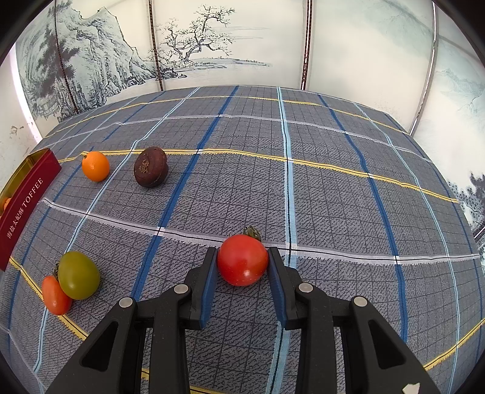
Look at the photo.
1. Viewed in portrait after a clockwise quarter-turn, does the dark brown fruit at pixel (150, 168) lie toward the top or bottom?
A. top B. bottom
A
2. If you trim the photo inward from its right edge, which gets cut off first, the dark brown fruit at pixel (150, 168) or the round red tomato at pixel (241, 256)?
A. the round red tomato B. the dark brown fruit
A
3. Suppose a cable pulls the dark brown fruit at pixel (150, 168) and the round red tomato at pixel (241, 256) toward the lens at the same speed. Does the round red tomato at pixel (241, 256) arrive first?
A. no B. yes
B
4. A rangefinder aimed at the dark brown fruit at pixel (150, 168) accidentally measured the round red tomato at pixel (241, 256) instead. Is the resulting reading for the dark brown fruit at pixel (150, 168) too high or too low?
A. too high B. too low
B
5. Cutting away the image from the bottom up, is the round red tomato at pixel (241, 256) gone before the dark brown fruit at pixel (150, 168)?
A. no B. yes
B
